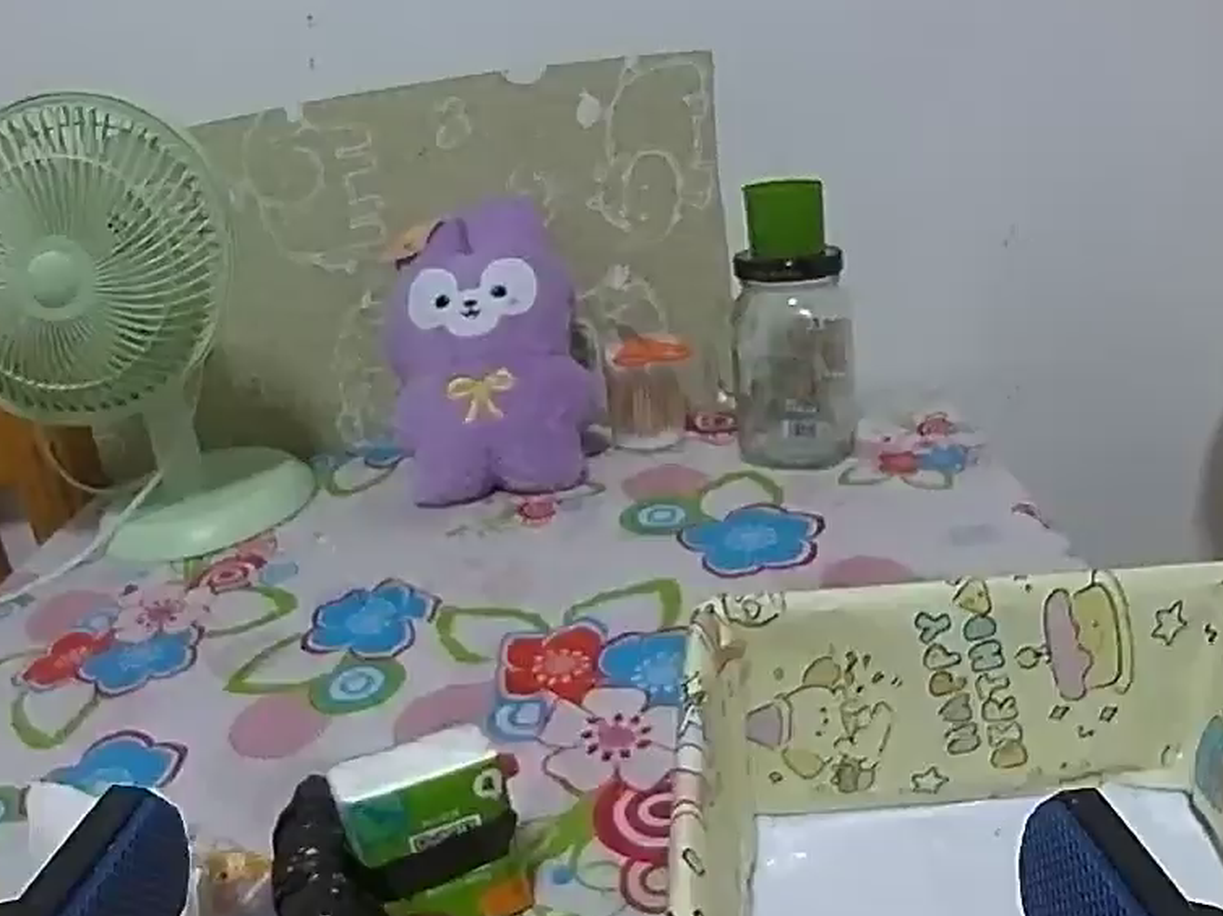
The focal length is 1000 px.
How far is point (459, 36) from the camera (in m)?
0.69
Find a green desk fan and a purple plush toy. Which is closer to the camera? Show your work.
Green desk fan: pixel (75, 237), depth ≈ 52.3 cm
Purple plush toy: pixel (498, 399), depth ≈ 65.7 cm
Depths: 52.3 < 65.7
Closer: green desk fan
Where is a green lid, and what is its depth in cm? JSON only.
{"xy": [787, 208], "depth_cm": 60.5}
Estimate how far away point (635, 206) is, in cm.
74.0
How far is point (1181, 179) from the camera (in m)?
0.71
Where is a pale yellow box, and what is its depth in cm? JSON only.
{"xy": [858, 699], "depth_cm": 31.6}
